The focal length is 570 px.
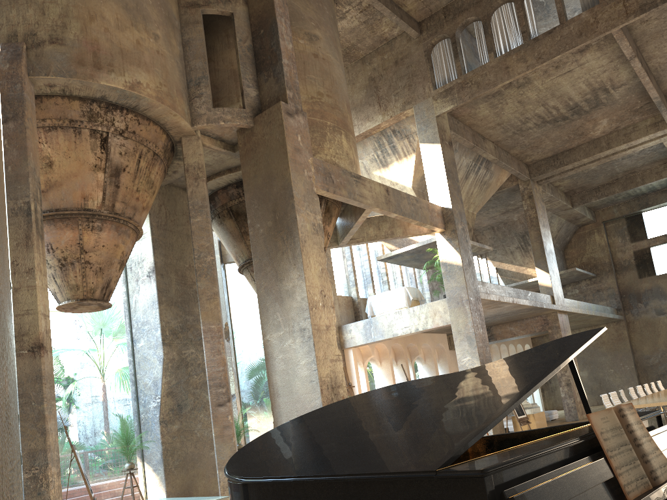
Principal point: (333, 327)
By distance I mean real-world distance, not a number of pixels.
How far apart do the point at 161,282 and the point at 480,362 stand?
7865mm

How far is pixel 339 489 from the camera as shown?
143 cm

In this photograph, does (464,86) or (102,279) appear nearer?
(102,279)

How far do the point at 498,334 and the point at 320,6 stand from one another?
43.7 ft

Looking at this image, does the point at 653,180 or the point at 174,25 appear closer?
the point at 174,25

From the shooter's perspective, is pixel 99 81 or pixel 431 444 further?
pixel 99 81

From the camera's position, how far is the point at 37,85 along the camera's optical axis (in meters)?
7.72

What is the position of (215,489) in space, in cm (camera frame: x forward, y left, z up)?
(1136, 233, -323)

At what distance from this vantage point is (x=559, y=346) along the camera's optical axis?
2069 millimetres

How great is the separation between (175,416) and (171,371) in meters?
0.90

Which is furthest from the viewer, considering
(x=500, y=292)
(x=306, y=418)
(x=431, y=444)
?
(x=500, y=292)

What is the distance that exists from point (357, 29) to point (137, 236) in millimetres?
9673

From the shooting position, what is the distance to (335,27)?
517 inches

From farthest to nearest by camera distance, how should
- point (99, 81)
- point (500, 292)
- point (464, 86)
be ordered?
point (500, 292) > point (464, 86) > point (99, 81)

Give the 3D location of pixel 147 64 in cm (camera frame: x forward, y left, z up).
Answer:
(847, 275, 389)

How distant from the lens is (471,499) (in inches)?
46.0

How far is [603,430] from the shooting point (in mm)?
1568

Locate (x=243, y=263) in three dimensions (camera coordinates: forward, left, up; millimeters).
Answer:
(12384, 1938, 1372)

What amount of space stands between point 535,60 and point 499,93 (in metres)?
2.11

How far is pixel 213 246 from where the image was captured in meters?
9.44

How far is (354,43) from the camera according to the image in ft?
53.0

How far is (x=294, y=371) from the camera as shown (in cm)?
886

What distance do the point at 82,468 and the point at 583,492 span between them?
9.17m
